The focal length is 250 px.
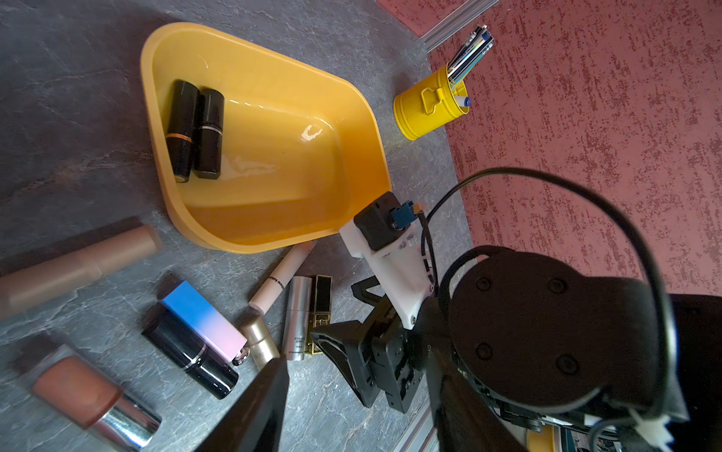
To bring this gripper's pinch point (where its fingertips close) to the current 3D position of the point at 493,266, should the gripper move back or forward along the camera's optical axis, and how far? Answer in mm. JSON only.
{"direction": "forward", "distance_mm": 28}

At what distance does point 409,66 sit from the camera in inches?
24.01

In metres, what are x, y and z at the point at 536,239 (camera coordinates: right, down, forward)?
(0.467, 0.038, 0.665)

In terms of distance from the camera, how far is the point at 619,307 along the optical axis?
0.095 metres

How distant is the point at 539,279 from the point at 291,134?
0.283m

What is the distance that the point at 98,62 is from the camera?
0.634ft

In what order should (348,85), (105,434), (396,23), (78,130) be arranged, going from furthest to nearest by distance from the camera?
(396,23), (348,85), (78,130), (105,434)

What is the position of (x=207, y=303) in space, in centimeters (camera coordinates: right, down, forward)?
(-11.8, 5.8, 19.9)

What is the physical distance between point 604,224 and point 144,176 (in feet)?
2.697

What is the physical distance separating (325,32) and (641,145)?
66.3 cm

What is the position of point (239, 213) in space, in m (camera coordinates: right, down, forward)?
(-0.115, -0.009, 0.246)

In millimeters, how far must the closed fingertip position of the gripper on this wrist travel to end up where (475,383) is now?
73

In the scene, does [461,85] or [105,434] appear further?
[461,85]

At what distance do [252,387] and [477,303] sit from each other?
9.9cm

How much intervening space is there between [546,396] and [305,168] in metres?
0.289

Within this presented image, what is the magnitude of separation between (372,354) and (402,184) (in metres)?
0.346

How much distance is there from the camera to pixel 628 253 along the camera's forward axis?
1.828 feet

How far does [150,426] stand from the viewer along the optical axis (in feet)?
0.534

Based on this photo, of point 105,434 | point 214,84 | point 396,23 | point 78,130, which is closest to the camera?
point 105,434

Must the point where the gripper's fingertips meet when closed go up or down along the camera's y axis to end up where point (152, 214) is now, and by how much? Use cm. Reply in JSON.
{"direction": "up", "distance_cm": 5.8}

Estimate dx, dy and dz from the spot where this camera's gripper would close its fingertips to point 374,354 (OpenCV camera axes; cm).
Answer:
(1.2, 3.8, 8.9)

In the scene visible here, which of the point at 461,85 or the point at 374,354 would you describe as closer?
the point at 374,354

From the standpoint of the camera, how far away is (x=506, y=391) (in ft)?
0.332

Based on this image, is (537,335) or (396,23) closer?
(537,335)

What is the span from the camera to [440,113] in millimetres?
466

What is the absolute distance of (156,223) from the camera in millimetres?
201

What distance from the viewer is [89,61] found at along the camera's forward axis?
19.0cm
